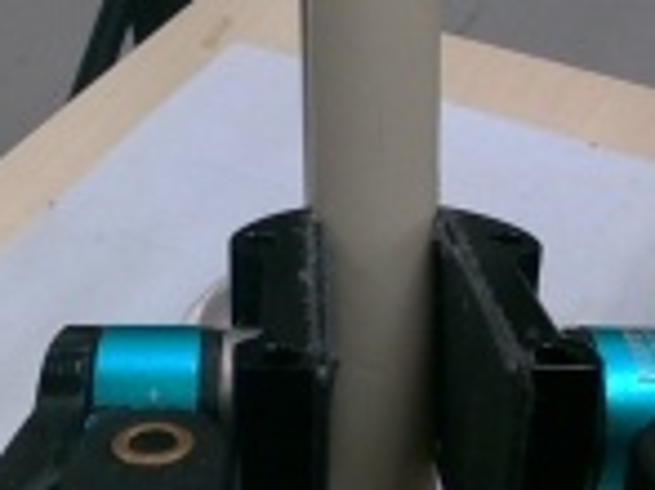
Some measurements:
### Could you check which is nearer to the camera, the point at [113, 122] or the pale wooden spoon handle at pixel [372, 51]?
The pale wooden spoon handle at pixel [372, 51] sits closer.

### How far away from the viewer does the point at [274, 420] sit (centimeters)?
Close to 7.7 cm.

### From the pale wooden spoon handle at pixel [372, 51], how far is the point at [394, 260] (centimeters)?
~2.1 cm

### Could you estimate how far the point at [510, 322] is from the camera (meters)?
Somewhere near 0.084 m.

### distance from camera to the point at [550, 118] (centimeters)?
62.9 cm from the camera.

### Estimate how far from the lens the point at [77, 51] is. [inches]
The depth is 72.8 in.

